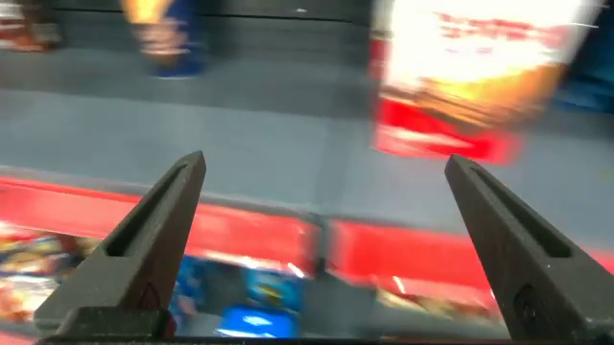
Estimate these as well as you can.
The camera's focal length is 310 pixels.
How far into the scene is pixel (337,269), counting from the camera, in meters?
About 0.234 m.

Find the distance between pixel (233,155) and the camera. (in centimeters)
About 28.1 cm.

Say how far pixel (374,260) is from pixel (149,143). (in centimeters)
About 22.8 cm.

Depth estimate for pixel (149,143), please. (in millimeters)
About 295 mm.

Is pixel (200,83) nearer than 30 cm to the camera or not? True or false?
False.

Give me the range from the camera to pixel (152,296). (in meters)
About 0.078 m.

